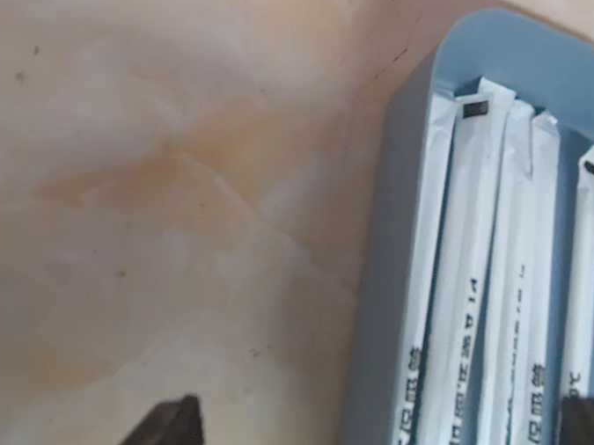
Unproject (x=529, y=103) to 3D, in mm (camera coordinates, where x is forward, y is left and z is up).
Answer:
(203, -85, 40)

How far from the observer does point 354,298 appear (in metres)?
0.182

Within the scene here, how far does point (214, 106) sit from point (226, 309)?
52 mm

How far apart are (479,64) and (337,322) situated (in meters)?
0.088

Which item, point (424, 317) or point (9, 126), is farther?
point (424, 317)

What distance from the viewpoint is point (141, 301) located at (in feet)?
0.533

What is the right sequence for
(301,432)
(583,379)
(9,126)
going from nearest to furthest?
1. (9,126)
2. (301,432)
3. (583,379)

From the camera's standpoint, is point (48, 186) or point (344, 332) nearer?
point (48, 186)

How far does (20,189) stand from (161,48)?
48 mm

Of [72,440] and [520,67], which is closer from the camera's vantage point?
[72,440]

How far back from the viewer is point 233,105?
0.173 m

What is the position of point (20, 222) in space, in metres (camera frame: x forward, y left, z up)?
(0.154, 0.065, 0.002)

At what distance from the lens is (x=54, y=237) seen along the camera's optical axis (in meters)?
0.156

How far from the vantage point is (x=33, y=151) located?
155mm

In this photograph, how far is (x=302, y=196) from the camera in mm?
178

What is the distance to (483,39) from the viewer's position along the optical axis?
0.170 m

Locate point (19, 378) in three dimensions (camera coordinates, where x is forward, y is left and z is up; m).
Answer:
(0.153, 0.061, -0.031)

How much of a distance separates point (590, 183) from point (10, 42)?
0.613 feet

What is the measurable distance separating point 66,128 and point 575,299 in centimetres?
16.4

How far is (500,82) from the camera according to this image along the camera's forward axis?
0.195 meters

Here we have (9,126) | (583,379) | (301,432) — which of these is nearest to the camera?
(9,126)

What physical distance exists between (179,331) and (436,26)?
0.124 metres

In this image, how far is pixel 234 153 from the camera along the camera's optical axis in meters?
0.172
